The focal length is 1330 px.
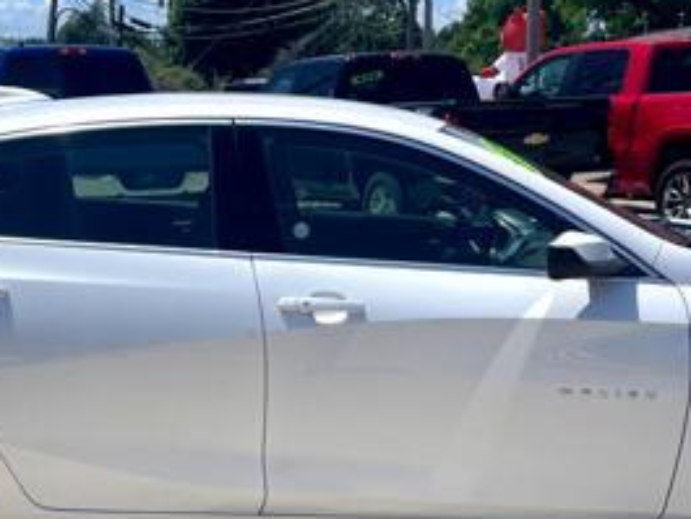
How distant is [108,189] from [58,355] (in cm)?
57

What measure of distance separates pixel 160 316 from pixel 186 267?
0.18m

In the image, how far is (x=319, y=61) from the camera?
13642mm

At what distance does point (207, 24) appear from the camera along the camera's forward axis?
174 ft

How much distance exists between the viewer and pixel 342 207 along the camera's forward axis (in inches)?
167

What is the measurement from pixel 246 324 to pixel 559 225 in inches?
40.3

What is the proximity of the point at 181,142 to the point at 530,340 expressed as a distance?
126 cm

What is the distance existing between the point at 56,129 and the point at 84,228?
0.34m

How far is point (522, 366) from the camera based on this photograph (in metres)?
4.02

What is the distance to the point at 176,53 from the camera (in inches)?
2173

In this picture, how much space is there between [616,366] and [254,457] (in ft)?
3.73

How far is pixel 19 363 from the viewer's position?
13.1ft

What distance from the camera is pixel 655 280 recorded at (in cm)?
412

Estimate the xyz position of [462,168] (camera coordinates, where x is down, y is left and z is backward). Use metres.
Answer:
(-0.28, -0.37, -4.20)

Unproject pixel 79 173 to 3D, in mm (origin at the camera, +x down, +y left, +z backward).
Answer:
(-270, 844, -4235)

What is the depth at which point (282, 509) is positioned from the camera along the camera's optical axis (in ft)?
13.4

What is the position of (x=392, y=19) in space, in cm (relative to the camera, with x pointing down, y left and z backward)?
(-1276, -248, -7280)

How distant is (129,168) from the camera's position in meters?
4.21
